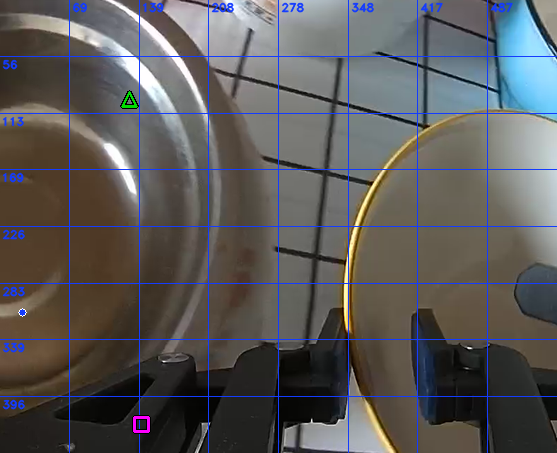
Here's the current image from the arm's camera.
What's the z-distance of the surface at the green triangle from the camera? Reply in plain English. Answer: Around 18.5 cm.
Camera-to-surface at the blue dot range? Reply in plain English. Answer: I'd estimate 17.7 cm.
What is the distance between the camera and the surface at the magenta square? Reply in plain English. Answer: 7.6 cm.
